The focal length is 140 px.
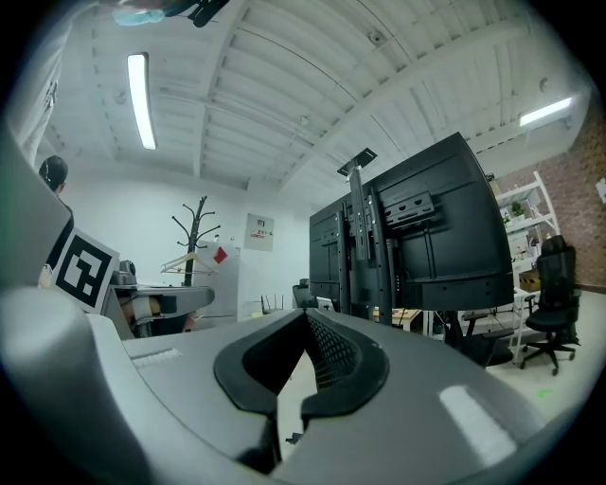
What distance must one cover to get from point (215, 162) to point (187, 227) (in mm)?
1154

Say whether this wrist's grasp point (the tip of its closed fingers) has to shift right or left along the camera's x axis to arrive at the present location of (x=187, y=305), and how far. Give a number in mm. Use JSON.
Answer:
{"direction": "left", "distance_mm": 132}

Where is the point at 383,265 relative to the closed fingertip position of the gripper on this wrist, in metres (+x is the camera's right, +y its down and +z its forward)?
(0.295, 0.042, 0.382)

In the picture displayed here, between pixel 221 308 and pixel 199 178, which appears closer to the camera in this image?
pixel 221 308

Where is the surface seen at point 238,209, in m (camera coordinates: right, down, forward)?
(-1.124, -0.508, 2.243)

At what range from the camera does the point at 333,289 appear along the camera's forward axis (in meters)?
0.849

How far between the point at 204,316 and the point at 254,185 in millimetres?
2179

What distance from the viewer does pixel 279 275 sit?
229.6cm

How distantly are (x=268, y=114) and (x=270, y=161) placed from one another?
32.34 inches

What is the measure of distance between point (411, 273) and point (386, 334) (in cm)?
57.9

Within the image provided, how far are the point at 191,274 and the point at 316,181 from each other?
2.460m

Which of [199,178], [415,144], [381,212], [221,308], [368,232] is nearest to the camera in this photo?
[381,212]

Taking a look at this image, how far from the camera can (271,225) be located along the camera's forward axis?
7.892ft

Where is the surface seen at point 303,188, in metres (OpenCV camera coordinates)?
(-0.036, -1.062, 2.814)

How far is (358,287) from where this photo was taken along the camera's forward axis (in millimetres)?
681

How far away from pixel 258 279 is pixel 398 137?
288.6 centimetres

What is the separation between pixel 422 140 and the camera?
4.785ft

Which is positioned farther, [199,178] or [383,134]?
[199,178]

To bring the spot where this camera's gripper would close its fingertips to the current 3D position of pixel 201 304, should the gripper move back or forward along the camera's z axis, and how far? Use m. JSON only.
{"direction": "forward", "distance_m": 0.045}

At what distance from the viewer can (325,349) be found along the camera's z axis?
79mm

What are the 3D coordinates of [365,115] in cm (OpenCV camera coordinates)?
(63.4, -132.7, 116.5)

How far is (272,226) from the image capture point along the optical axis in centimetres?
240.9

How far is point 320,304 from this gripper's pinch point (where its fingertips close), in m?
2.653

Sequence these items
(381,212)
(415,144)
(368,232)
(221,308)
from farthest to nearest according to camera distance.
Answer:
(415,144)
(221,308)
(368,232)
(381,212)

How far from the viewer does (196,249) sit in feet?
4.366

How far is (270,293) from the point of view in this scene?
212.8cm

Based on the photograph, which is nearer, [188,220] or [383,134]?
[383,134]
